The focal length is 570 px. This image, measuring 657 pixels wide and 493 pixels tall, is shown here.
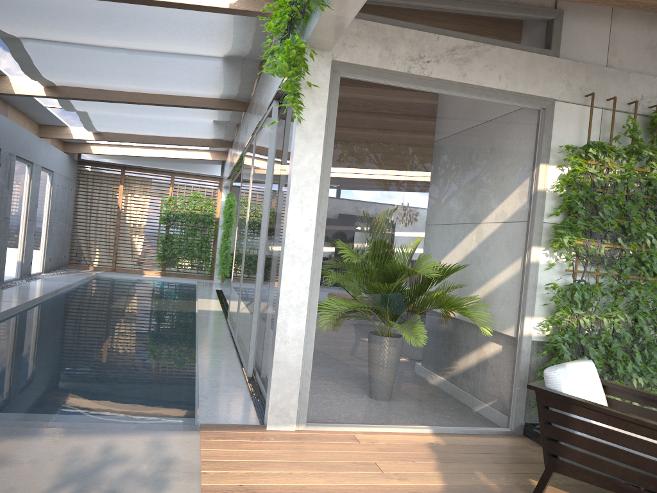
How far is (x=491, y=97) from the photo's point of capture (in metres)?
4.35

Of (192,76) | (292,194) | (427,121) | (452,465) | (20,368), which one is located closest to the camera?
(452,465)

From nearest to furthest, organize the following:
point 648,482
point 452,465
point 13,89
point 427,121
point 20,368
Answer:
point 648,482, point 452,465, point 427,121, point 20,368, point 13,89

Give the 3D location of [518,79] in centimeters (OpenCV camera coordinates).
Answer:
(146, -128, 438)

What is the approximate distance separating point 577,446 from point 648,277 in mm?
1960

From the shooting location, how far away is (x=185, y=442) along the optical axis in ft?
11.9

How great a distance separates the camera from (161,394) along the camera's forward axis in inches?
194

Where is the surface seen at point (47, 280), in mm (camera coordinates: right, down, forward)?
(-6127, 735, 12418)

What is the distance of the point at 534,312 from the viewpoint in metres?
4.50

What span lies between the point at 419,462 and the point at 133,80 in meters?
6.66

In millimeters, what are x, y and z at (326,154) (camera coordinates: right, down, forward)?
(-11, -658, 4068)

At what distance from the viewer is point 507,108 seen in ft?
14.5

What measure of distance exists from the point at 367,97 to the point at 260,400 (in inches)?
103

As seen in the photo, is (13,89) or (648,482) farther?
(13,89)

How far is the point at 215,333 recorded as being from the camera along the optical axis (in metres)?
7.89

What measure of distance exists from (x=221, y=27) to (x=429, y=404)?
4304 millimetres

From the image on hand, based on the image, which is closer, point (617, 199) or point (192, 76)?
point (617, 199)

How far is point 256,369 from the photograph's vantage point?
18.4 feet

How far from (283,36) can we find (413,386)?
2834 millimetres

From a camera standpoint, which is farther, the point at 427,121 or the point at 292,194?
the point at 427,121

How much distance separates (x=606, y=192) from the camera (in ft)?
14.6

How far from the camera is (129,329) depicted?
786 cm

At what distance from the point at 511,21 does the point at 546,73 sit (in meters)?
0.49
